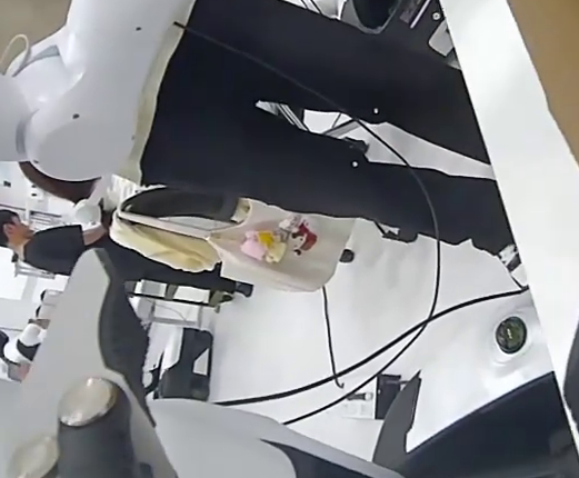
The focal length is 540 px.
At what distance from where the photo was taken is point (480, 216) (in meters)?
1.02

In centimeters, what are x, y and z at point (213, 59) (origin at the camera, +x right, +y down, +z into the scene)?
(-11.8, -25.9, 83.4)

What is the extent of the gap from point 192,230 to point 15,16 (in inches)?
27.82

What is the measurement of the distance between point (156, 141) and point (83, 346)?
2.510 feet

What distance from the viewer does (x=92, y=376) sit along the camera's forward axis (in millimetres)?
95

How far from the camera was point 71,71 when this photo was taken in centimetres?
51.6

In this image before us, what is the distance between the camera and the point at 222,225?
1.38 metres

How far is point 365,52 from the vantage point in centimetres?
89.7

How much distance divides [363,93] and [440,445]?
562 millimetres

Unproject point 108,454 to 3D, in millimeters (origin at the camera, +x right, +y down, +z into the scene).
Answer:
(-24, 29, 79)

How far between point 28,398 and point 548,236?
257mm

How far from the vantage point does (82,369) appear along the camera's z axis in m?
0.10

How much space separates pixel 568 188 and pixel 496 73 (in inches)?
4.48

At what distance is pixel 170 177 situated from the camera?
2.895 feet

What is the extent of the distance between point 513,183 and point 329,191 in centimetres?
62.8

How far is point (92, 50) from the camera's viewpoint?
49.7 centimetres

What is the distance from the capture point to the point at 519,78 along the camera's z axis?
31.6 centimetres

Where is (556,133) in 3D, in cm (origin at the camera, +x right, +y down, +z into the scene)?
(14.8, -5.4, 27.9)
